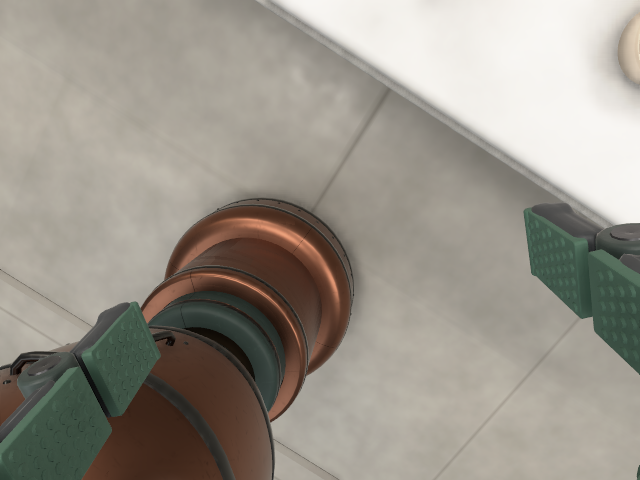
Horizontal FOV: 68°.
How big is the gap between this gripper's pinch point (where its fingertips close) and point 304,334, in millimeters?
828

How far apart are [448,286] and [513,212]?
272 millimetres

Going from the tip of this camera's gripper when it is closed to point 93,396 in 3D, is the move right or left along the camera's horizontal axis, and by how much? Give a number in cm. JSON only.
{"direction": "left", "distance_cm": 7.0}

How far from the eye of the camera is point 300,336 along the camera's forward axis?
959 mm

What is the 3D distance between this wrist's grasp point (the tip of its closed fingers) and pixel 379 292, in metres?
1.25

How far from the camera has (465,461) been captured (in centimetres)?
150.7

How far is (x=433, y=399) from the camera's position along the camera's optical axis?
146.6 centimetres

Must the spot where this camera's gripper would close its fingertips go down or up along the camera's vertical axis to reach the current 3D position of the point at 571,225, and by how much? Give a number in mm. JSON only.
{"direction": "up", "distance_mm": 21}

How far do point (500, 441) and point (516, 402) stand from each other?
14.5 cm

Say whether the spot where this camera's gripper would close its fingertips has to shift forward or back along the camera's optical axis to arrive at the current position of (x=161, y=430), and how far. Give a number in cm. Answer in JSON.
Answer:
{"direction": "forward", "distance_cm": 29.2}

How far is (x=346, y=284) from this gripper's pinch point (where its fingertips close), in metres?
1.07

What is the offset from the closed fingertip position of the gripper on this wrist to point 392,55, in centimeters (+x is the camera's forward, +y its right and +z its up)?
(37.2, 7.9, 22.7)

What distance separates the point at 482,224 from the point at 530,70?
82.4 centimetres

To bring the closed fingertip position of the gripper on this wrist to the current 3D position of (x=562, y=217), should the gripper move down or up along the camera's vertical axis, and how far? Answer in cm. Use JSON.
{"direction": "up", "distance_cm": 2.3}

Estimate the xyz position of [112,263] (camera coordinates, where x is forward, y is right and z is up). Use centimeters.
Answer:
(149.0, -65.1, -7.4)

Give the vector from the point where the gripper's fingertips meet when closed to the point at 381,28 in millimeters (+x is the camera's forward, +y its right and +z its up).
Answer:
(366, 66, 255)

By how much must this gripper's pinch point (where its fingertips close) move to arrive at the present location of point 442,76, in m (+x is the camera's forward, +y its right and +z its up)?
(0.371, 0.136, 0.203)

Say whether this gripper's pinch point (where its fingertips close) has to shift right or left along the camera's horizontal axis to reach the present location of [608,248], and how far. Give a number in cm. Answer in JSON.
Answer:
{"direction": "right", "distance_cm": 6.9}

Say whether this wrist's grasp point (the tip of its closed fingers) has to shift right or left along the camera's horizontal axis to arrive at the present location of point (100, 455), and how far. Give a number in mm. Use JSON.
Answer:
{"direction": "left", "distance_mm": 187}

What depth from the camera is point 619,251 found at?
117 millimetres
